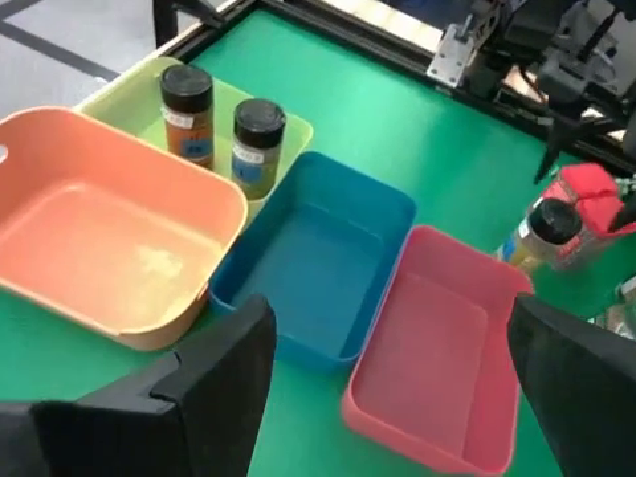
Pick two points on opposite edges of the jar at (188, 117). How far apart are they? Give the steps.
Physical span ~ 4.3 cm
Edge pixels: (163, 117), (212, 117)
Span in pixels = 212 - 163 = 49 px
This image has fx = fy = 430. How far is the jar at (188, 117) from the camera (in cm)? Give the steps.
Depth = focal length * physical span / span in pixels = 430 * 4.3 / 49 = 37.7 cm
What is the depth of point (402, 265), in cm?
44.0
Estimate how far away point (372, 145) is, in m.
0.553
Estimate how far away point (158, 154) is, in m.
0.359
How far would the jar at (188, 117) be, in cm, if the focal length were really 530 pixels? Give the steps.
Depth = focal length * physical span / span in pixels = 530 * 4.3 / 49 = 46.5 cm
